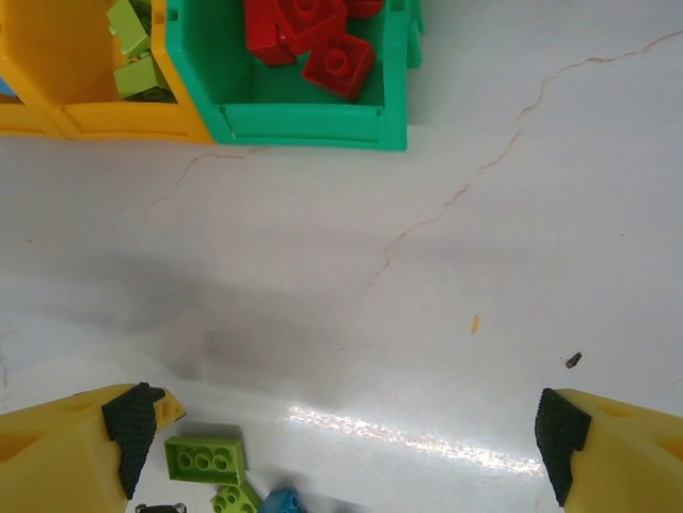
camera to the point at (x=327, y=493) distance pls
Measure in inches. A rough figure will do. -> 12
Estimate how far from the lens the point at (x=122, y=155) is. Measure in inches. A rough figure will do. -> 13
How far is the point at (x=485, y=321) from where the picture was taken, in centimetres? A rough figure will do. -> 26
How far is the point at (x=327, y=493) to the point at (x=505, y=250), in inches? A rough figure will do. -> 8
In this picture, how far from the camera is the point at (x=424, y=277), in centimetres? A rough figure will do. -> 26
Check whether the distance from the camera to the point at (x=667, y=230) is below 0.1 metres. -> No.
